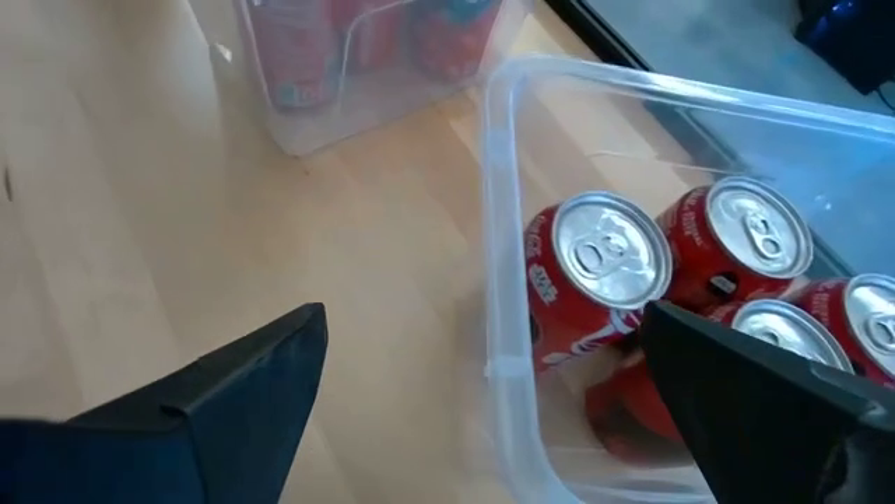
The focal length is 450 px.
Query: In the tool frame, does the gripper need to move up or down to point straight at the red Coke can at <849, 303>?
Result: down
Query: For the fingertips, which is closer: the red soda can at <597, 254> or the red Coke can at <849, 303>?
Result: the red soda can
